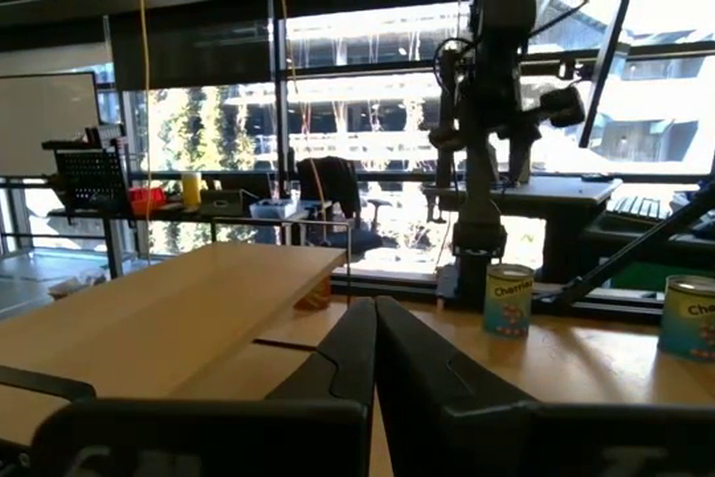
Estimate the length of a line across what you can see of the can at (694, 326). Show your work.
Actual size ~ 10.9 cm
Edge pixels: (690, 358), (701, 277)
Apparent size = sqrt((701 - 690)**2 + (358 - 277)**2) = 82 px
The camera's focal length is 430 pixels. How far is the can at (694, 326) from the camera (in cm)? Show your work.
Depth = focal length * actual size / apparent size = 430 * 10.9 / 82 = 57.2 cm
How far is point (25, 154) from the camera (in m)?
3.255
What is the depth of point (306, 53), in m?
3.035
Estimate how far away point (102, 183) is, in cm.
207.8
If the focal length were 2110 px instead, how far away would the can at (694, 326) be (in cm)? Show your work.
Depth = focal length * actual size / apparent size = 2110 * 10.9 / 82 = 280.5 cm
